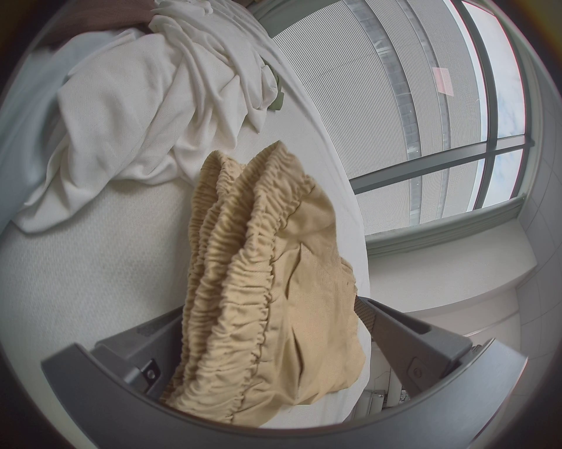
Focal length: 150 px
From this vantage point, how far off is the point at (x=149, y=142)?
5.9 cm.
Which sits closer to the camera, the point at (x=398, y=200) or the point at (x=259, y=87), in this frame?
The point at (x=259, y=87).
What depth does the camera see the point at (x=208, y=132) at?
8.8 cm.
